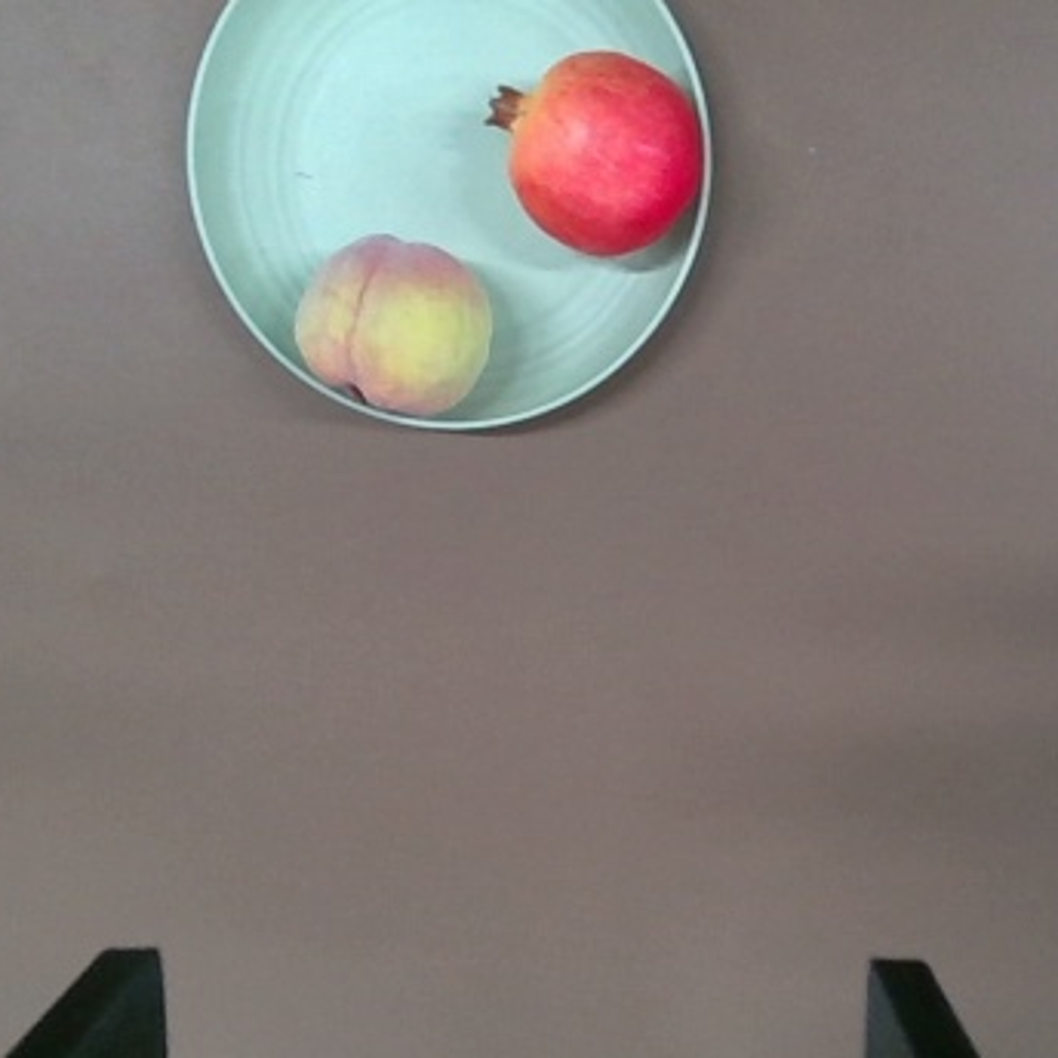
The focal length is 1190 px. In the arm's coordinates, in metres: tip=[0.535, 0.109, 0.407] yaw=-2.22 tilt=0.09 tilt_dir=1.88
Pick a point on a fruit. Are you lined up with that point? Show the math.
Fruit: pixel (607, 155)
Where the gripper would land: (617, 508)
Gap right in the image ≈ -0.001 m
Gap up in the image ≈ 0.151 m
Image right, in the arm's axes = (cos(yaw), sin(yaw)) = (cos(-2.22), sin(-2.22)) = (-0.605, -0.797)
Image up, in the arm's axes = (-sin(yaw), cos(yaw)) = (0.797, -0.605)
Move = gap right × image right + gap up × image up = -0.001 × (-0.605, -0.797) + 0.151 × (0.797, -0.605) = (0.121, -0.091) m
Goal = tip + move = (0.535, 0.109) + (0.121, -0.091) = (0.656, 0.018) m
Distance to move = √(0.121² + (-0.091)²) = 0.151 m
Lined up (within 0.02 m)? 0.151 ≥ 0.02, so no
